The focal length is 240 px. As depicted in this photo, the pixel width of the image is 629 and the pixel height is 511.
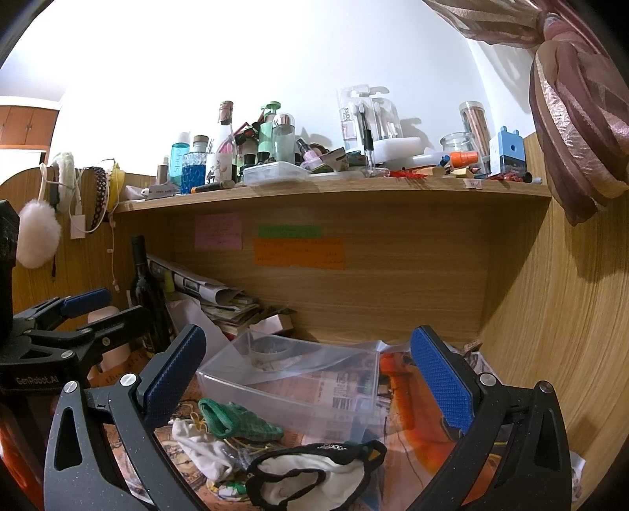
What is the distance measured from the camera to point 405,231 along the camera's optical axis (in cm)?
45.8

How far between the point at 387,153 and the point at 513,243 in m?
0.271

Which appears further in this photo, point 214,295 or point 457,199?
point 214,295

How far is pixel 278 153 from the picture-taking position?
0.393 meters

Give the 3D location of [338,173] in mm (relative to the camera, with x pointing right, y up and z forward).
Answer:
(35, 103, 271)

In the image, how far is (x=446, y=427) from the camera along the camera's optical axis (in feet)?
0.855

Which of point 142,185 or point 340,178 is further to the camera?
point 142,185

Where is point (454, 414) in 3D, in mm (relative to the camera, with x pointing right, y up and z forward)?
(51, -54, 61)

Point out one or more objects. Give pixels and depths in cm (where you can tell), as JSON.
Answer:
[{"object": "white-and-black garment", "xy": [311, 476]}, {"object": "white cloth", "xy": [201, 444], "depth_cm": 20.8}, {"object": "clear plastic bin", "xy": [291, 374]}, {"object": "green knitted pouch", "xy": [236, 421], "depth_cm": 22.7}]

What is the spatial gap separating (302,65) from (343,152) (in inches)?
17.07

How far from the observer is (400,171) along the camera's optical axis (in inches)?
10.35

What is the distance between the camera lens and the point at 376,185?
25.7 centimetres

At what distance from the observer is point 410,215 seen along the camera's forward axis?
450 mm

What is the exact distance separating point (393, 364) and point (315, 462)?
339 millimetres

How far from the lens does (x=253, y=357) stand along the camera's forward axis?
0.465 metres

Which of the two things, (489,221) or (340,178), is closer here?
(340,178)

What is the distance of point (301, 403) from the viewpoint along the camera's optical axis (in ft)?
0.884

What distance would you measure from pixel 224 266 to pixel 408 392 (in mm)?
502
